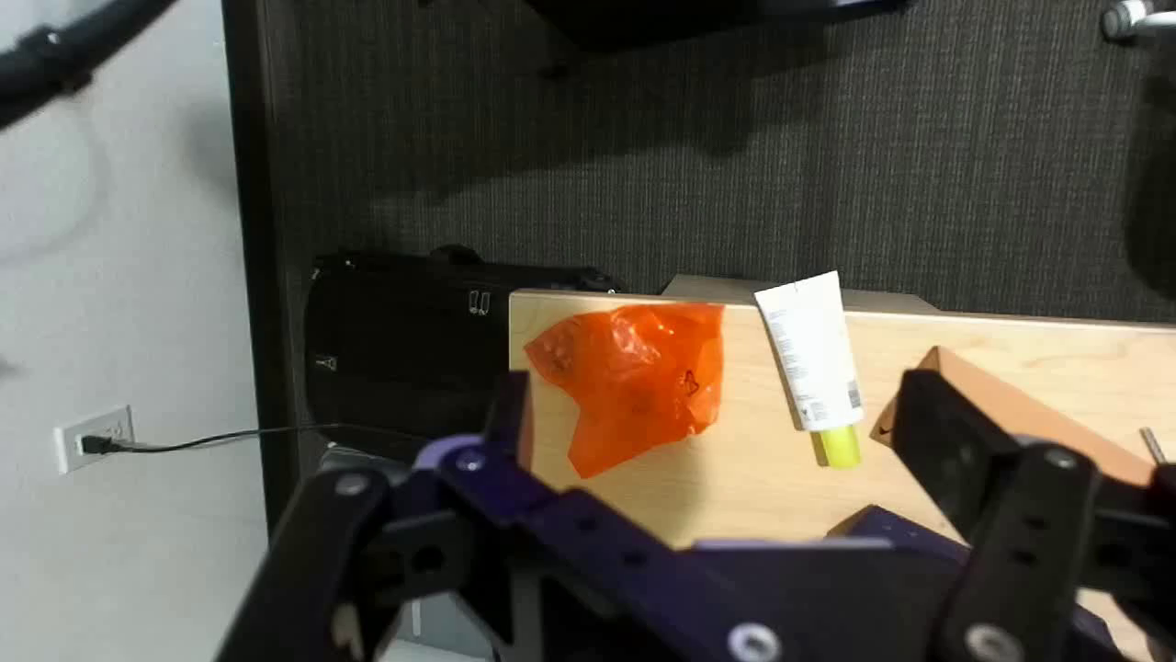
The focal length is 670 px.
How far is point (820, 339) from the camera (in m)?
0.437
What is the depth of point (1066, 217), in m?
1.069
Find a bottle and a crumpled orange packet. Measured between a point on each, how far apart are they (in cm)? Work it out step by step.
Bottle: pixel (814, 358), depth ≈ 43.8 cm
Crumpled orange packet: pixel (634, 377), depth ≈ 46.6 cm
Gap in the image plane ≈ 11.6 cm
Depth gap = 46.6 − 43.8 = 2.8 cm
Distance = √(gap in the image plane² + depth gap²) = √(11.6² + 2.8²) = 11.9 cm
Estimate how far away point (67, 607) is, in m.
1.015
